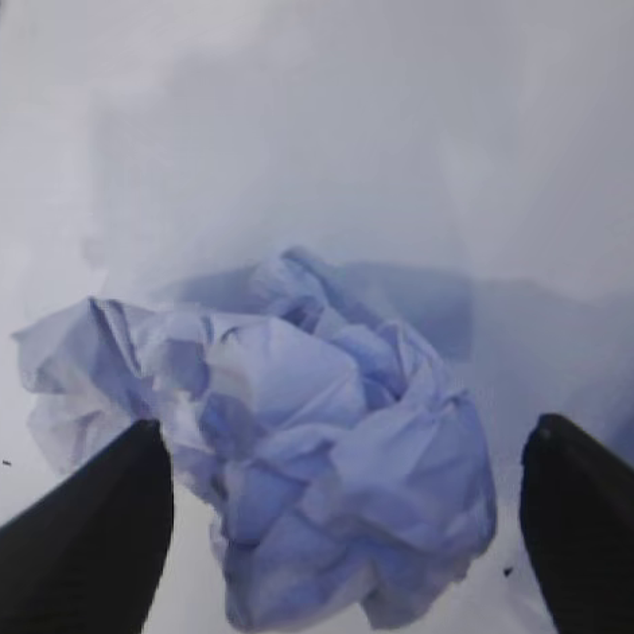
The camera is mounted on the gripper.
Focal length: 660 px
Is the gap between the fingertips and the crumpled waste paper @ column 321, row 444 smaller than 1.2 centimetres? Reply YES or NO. NO
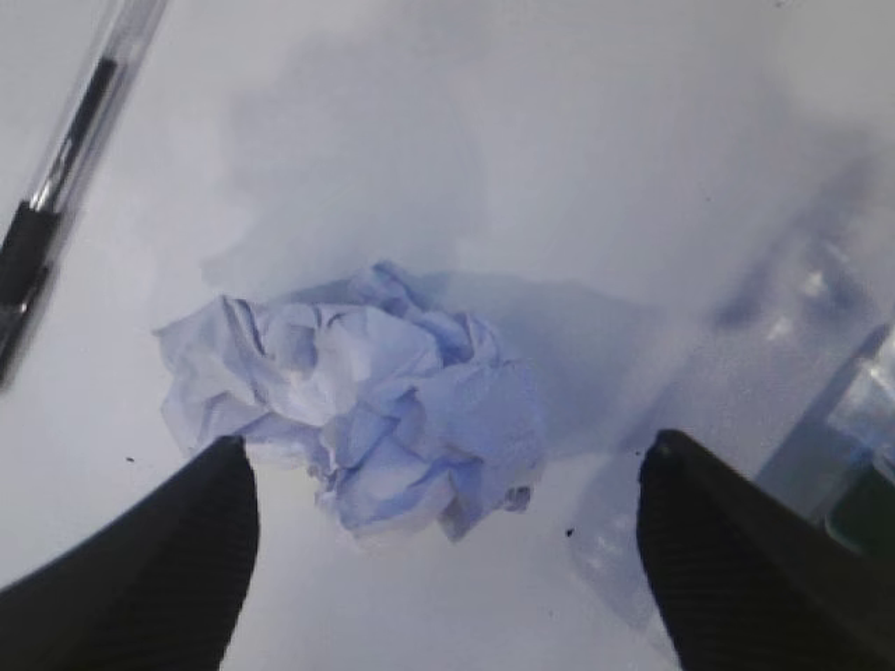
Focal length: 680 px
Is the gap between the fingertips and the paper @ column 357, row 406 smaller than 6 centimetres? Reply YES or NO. YES
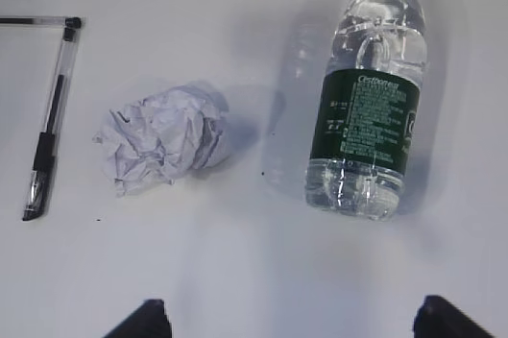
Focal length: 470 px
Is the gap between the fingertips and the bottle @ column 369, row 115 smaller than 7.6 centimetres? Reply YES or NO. NO
